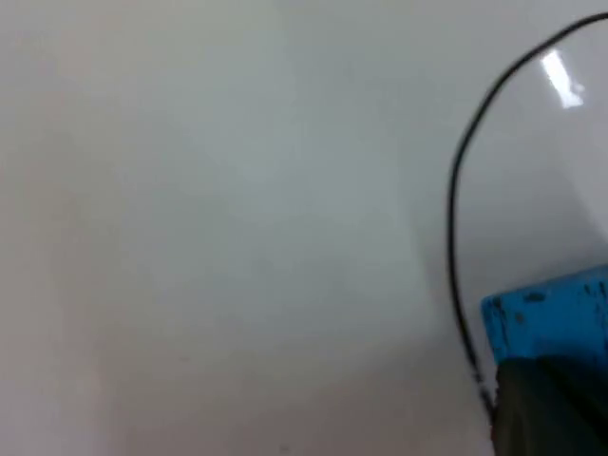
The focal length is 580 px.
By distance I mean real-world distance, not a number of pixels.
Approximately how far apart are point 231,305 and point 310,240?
25 mm

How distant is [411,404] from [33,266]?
0.296 ft

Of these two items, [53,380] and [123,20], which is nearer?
[53,380]

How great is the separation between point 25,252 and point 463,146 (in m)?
0.111

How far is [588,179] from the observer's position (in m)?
0.173

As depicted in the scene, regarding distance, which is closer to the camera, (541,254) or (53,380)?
(53,380)

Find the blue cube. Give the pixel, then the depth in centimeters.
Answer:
[551, 319], 12.5 centimeters

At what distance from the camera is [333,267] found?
0.141 metres

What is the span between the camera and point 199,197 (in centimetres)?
13.4

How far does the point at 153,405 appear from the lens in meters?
0.122

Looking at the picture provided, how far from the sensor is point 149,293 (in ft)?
0.415

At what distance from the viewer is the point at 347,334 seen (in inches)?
5.46

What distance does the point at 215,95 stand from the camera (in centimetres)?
14.1

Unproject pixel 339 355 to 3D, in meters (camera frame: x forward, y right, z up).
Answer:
(0.137, 0.008, -0.028)

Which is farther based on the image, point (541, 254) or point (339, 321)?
point (541, 254)

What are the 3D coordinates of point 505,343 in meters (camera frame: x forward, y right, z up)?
(0.136, 0.046, -0.024)

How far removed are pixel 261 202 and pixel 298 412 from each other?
49mm

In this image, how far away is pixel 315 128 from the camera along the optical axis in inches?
5.81
